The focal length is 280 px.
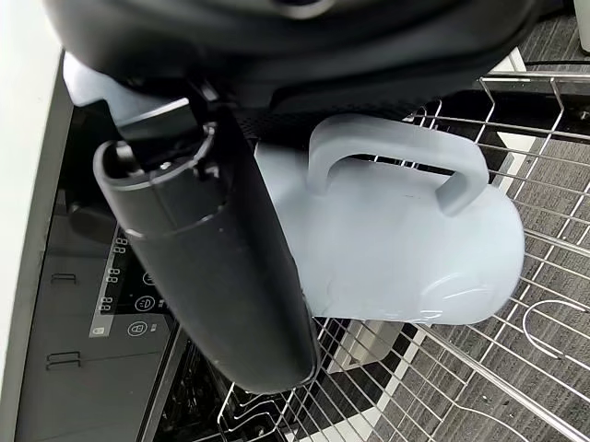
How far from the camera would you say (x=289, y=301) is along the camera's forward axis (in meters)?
0.08

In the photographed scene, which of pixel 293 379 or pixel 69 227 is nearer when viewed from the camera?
pixel 293 379

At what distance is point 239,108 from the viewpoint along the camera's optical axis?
0.197 ft

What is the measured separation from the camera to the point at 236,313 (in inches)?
2.73

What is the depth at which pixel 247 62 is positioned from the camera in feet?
0.16

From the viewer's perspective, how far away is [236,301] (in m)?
0.07

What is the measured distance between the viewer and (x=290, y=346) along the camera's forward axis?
0.08m

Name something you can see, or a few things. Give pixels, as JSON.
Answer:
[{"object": "mug", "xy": [395, 244]}]

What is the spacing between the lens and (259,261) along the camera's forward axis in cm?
6.7

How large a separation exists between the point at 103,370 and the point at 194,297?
0.688 ft

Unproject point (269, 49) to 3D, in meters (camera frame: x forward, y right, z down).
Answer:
(0.047, -0.004, -0.030)

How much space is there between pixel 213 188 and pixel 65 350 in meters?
0.21

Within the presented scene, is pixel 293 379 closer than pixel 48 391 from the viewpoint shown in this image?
Yes

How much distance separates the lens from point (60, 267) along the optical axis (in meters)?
0.16

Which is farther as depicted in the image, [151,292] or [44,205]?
[151,292]

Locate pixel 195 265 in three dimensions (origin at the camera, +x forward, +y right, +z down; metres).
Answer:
(0.063, -0.022, 0.009)

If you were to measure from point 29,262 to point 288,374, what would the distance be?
0.504ft

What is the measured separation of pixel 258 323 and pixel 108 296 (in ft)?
0.55
